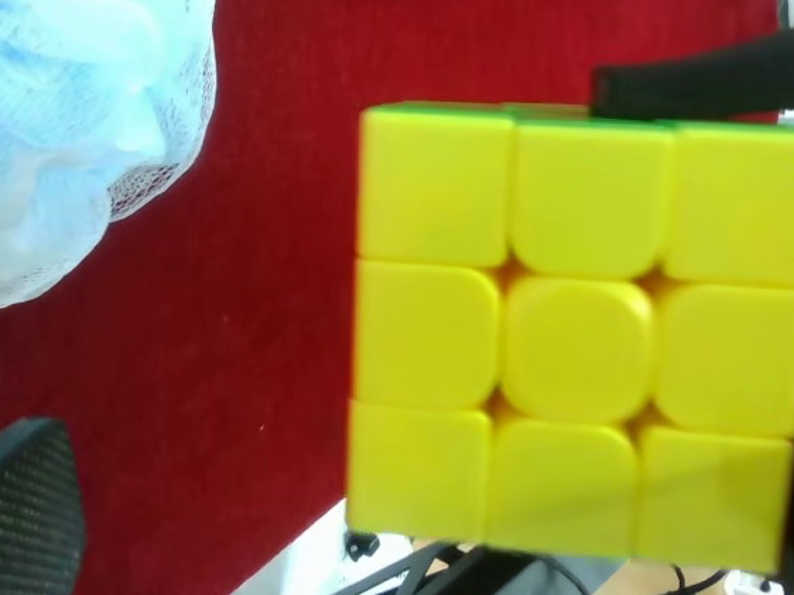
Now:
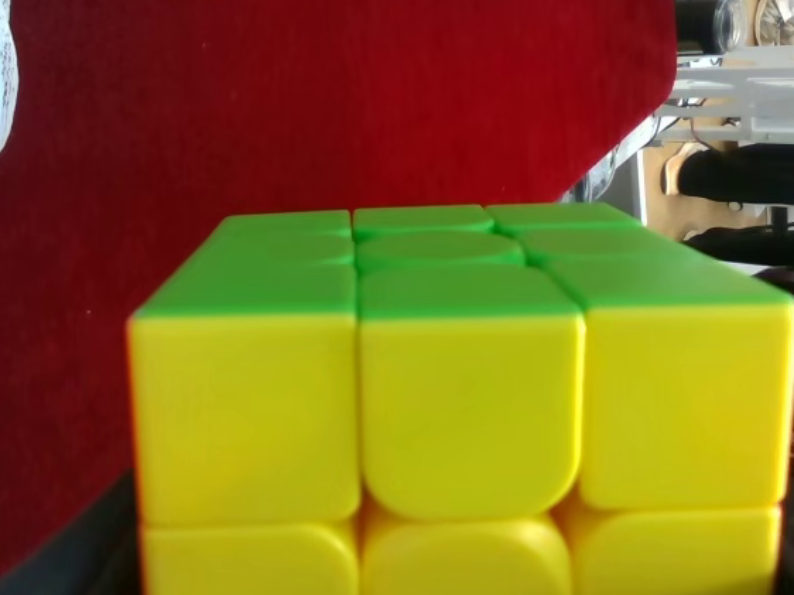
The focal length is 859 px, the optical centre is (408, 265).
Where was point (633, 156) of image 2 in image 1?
hidden
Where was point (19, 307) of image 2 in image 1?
[168, 309]
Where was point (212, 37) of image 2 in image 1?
[350, 71]
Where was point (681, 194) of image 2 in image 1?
hidden
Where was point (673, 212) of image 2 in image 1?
hidden
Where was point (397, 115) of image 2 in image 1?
hidden
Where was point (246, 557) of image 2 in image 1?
moved
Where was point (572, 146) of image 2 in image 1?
hidden
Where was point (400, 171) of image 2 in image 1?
hidden
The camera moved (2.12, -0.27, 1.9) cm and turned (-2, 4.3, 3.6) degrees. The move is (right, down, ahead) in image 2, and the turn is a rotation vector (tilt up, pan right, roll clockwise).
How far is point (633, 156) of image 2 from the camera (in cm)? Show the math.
Same point in image 1: hidden, so can't triangulate
Depth by eye ≈ 155.1 cm
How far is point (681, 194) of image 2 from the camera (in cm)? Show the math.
Same point in image 1: hidden, so can't triangulate
Depth by eye ≈ 266.3 cm
